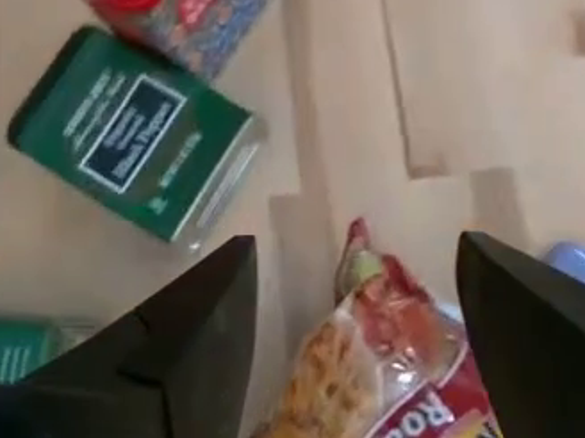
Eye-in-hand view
Question: Along the gripper's pointing direction, how far is the fingertip plane from the orange snack packet near (361, 383)?
Answer: Roughly 4.8 cm ahead of the tips.

